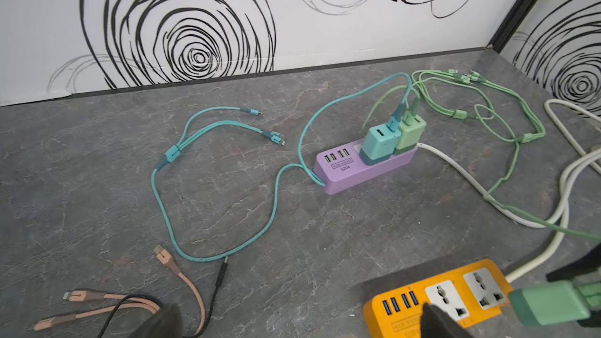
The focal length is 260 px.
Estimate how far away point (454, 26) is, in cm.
62.8
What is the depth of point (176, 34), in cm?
45.3
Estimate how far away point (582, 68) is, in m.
0.562
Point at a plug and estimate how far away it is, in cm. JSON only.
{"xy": [381, 139], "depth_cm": 32.3}
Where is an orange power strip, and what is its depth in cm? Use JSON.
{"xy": [468, 291], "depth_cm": 27.2}
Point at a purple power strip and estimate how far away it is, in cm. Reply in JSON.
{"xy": [340, 168], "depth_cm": 35.1}
